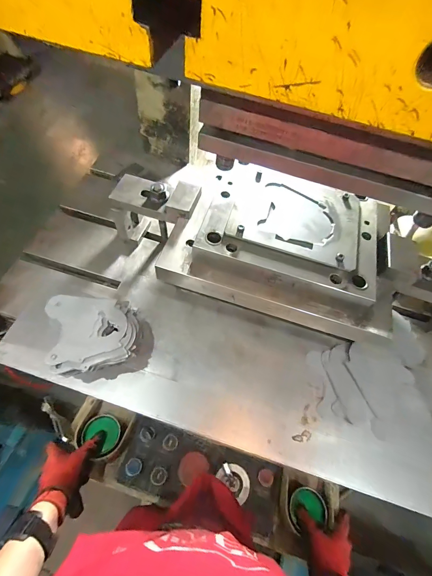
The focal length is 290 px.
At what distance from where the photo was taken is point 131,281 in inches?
26.10

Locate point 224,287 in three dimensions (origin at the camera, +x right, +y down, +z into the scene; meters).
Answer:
(0.015, -0.001, 0.525)

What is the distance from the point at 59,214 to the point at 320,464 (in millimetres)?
797

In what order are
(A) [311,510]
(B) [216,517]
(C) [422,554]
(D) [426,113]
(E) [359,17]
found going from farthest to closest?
(C) [422,554] → (A) [311,510] → (B) [216,517] → (D) [426,113] → (E) [359,17]

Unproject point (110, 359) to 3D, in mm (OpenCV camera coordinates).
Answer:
(-179, 122, 489)

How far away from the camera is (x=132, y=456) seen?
1.843 ft

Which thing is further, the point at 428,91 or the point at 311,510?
the point at 311,510

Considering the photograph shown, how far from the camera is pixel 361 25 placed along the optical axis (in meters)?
0.143

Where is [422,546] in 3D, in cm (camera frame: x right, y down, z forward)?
(79.9, 99.9, 111.5)

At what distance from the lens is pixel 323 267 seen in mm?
500

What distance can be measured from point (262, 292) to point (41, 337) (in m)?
0.489

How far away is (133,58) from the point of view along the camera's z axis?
184 millimetres

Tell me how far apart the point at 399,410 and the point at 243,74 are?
2.116 ft

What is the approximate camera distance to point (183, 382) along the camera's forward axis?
1.883ft

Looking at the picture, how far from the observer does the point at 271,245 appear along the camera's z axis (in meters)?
0.511

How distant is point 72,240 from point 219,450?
0.588 meters

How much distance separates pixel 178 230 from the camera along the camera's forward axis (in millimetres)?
564

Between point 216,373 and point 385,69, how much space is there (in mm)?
529

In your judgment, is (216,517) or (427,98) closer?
(427,98)

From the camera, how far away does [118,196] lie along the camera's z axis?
23.73 inches

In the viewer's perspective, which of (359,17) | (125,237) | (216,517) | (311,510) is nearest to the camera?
(359,17)

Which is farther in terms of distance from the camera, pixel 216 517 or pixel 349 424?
pixel 349 424

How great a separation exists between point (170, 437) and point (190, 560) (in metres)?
0.363
